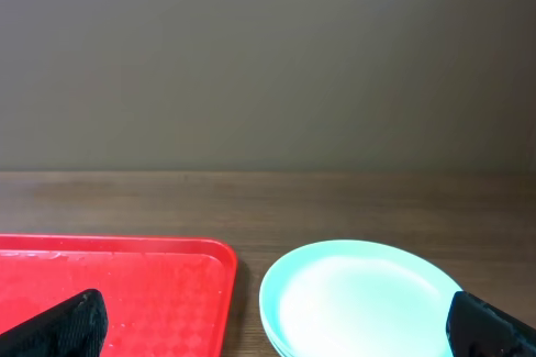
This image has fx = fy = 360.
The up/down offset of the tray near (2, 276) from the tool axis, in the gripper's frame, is 18.2 centimetres down.
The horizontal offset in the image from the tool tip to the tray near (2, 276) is 29.4 centimetres left.
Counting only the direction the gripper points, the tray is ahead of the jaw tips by 22.4 centimetres.
